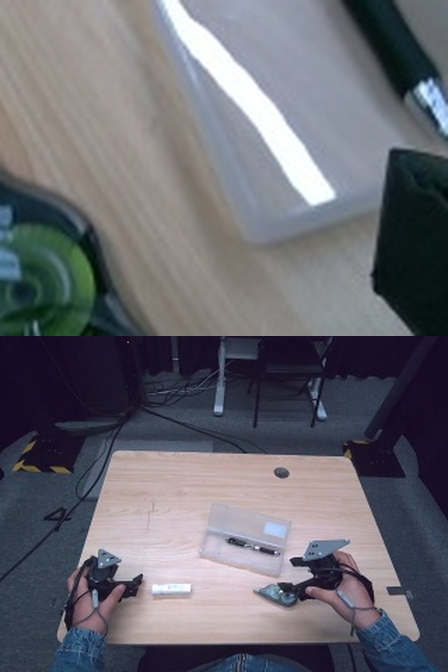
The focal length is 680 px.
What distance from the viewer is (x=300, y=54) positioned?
190 millimetres

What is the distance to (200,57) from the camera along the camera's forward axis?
18.7 cm

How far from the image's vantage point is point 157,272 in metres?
0.160

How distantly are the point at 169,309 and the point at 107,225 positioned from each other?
25 mm

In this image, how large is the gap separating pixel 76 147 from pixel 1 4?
0.173 ft

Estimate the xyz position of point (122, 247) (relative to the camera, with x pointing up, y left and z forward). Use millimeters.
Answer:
(-19, 25, 162)

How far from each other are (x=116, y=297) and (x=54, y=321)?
0.056ft

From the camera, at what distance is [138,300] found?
0.515 feet

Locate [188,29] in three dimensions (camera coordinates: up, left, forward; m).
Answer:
(0.039, 0.011, 0.190)

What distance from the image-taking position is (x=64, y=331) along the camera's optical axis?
0.140 metres

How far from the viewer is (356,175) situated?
17.7 cm

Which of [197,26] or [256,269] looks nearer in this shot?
[256,269]

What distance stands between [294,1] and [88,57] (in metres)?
0.061

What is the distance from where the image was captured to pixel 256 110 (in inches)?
7.14

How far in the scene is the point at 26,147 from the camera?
0.170m

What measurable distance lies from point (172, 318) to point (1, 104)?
0.073 m

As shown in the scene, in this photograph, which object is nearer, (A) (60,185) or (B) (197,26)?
(A) (60,185)

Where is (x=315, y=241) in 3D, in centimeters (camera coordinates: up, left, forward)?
(-1.7, -2.1, 16.8)

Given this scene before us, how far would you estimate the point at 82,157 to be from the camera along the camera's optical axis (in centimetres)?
17.1
